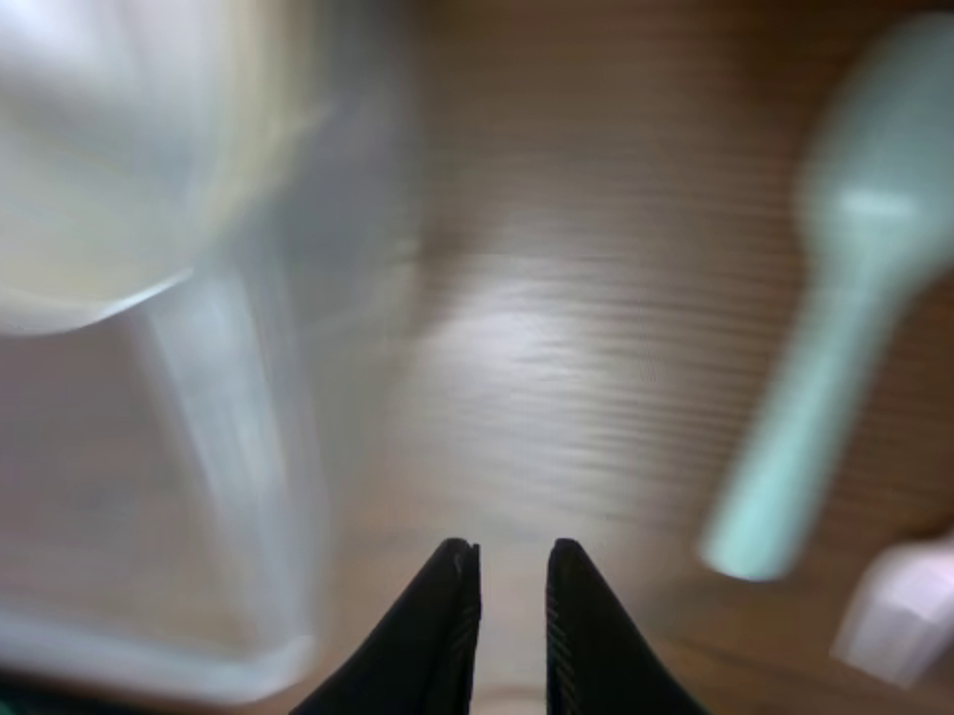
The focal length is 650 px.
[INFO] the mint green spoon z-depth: 13.6 centimeters
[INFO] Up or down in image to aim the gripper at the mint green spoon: Up
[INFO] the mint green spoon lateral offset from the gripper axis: Right: 9.1 centimeters
